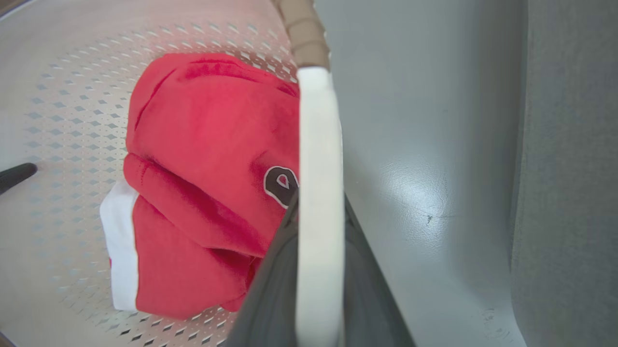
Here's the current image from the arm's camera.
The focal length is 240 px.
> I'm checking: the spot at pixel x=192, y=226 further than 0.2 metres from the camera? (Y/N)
N
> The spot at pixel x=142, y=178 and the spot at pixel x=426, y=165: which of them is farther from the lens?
spot at pixel x=426, y=165
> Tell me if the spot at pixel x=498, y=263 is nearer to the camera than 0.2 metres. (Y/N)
N
